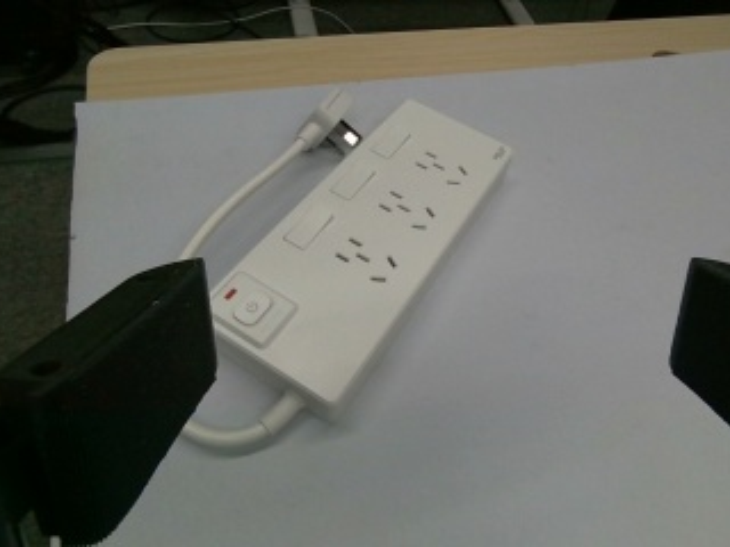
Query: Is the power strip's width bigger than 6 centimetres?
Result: Yes.
